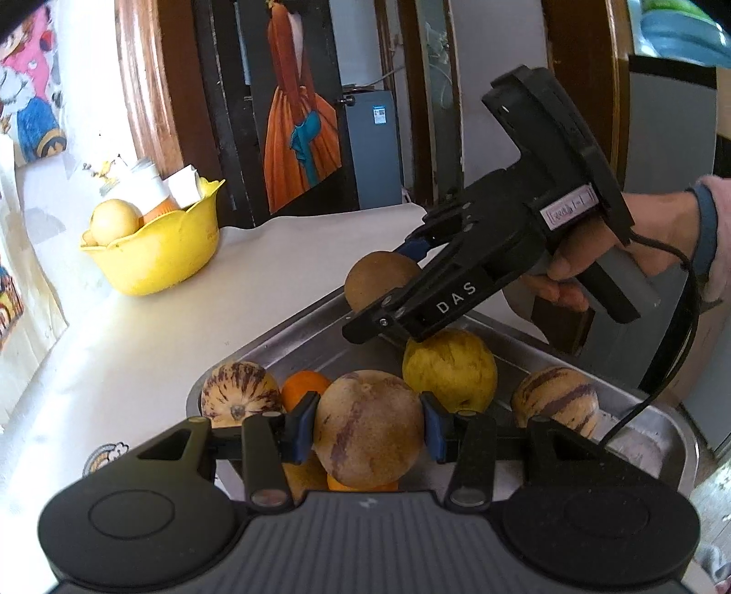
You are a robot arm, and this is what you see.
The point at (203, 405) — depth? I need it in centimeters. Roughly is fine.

approx. 17 centimeters

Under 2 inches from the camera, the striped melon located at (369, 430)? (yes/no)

no

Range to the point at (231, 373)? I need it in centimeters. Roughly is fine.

approx. 17 centimeters

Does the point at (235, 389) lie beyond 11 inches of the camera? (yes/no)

no

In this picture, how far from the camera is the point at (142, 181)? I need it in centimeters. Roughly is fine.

approx. 30 centimeters

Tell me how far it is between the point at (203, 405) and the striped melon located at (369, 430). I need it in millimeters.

approx. 108 millimeters

